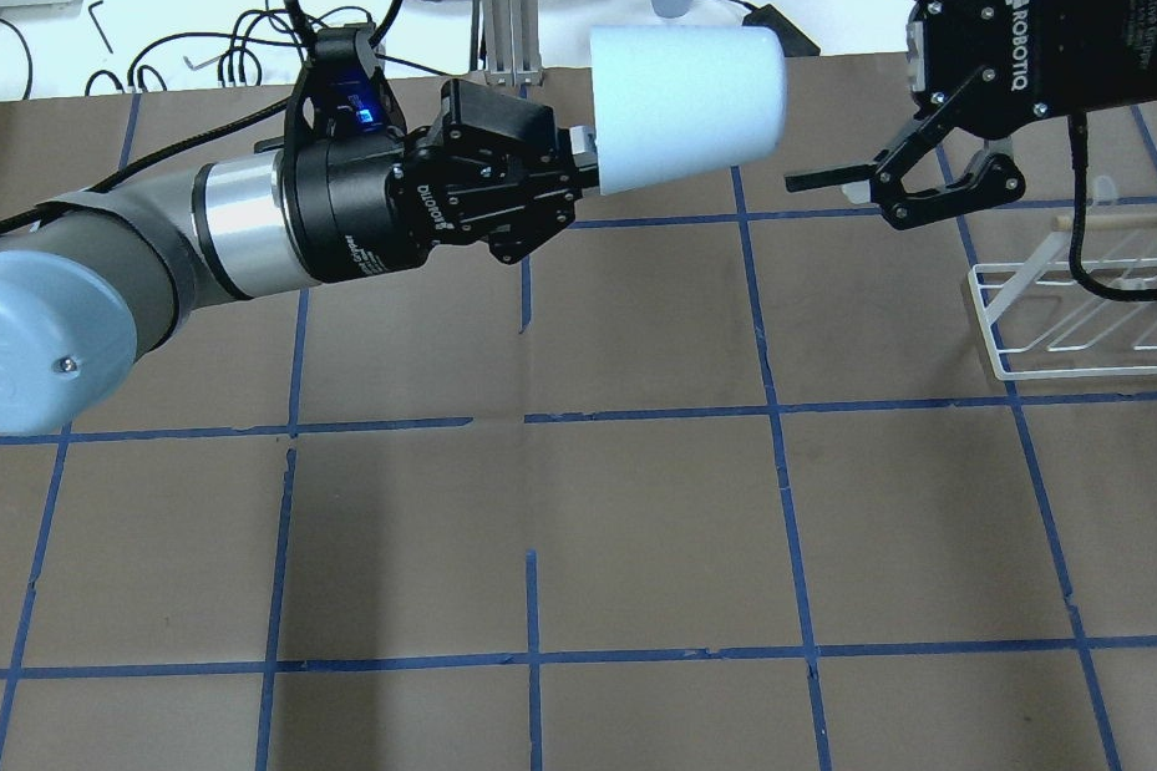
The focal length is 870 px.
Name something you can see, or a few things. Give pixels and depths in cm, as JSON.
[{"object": "blue cup on desk", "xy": [666, 0], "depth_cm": 118.7}, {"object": "aluminium frame post", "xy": [511, 45], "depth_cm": 100.7}]
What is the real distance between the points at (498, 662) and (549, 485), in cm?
17.7
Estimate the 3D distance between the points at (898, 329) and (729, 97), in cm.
60.6
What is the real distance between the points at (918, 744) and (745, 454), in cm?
29.5
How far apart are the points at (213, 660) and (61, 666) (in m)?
0.141
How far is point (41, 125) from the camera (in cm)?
109.2
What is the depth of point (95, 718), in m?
0.781
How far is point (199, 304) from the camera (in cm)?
48.5
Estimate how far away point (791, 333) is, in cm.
90.7
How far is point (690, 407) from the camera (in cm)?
87.7
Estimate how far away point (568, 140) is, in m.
0.439
